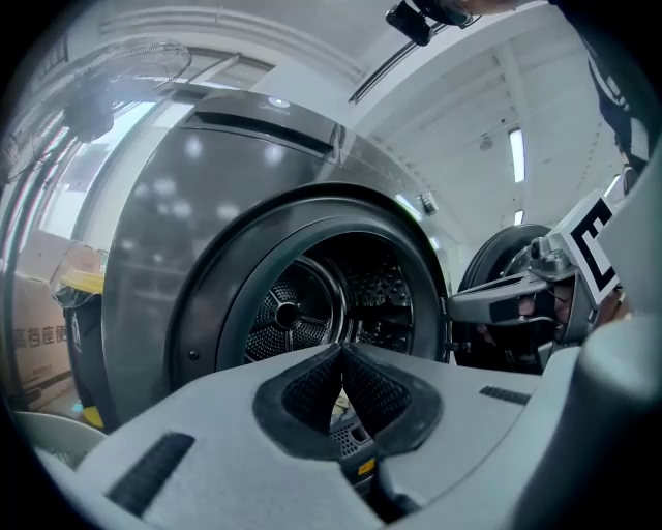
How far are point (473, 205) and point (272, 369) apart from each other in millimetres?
4717

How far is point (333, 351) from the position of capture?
95 mm

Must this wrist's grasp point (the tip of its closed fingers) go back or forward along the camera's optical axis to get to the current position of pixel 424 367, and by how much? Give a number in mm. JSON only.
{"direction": "back", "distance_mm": 44}

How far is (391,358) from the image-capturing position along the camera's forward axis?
3.17 inches

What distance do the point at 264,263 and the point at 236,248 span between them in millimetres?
27

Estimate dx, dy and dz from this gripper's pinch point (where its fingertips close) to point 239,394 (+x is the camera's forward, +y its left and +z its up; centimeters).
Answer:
(-6.2, 4.8, -0.1)

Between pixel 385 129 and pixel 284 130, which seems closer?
pixel 284 130

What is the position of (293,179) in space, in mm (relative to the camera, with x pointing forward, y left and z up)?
(147, 44, 88)

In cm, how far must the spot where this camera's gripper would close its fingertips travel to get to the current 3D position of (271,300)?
51.8

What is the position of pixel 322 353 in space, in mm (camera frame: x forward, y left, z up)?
(93, 9, -58)

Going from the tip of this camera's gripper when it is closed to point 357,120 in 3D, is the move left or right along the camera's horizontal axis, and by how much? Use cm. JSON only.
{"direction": "right", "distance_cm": 24.0}

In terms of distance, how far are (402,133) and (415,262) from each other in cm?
237.5

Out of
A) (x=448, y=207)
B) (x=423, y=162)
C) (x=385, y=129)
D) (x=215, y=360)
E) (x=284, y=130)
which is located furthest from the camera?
(x=448, y=207)

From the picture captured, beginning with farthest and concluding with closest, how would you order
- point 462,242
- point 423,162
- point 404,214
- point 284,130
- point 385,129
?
point 462,242 > point 423,162 > point 385,129 > point 404,214 > point 284,130

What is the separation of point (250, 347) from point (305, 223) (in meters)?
0.54

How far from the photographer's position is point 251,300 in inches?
4.65

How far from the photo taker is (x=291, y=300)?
1.963ft

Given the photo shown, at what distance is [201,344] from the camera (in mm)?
89

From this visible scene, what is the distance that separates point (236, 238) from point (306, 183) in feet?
0.30

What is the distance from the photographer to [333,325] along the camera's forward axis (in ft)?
2.20

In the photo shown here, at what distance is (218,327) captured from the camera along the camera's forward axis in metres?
0.10

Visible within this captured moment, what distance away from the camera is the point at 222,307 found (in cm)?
10.4

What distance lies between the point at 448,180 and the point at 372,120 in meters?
2.03

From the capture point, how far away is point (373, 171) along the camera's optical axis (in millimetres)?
236

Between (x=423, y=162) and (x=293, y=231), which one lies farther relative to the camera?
(x=423, y=162)

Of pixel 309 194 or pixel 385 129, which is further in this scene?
pixel 385 129

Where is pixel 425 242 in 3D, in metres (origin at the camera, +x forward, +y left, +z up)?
(0.302, -0.190, 0.046)
